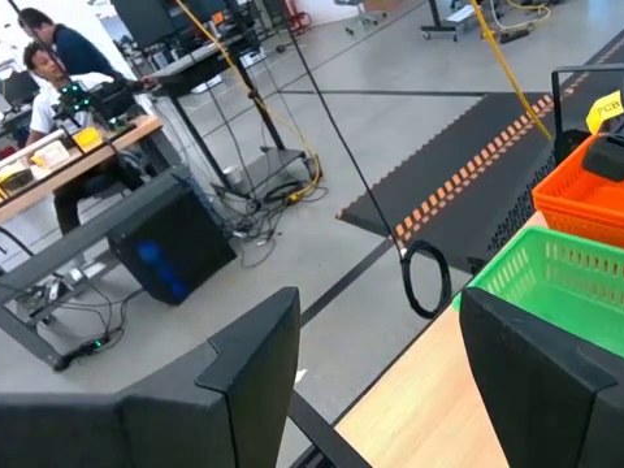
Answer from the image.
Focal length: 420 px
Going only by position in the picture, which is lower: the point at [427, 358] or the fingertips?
The point at [427, 358].

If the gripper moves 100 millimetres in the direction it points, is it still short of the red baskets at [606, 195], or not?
Yes.

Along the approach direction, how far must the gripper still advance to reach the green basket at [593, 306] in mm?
216 millimetres.

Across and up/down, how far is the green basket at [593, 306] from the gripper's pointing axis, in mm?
201 millimetres to the right, 119 millimetres down.

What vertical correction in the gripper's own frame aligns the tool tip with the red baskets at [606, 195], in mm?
48 millimetres down.

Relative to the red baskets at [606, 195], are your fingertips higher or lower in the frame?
Lower.

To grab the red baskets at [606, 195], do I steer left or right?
Right.

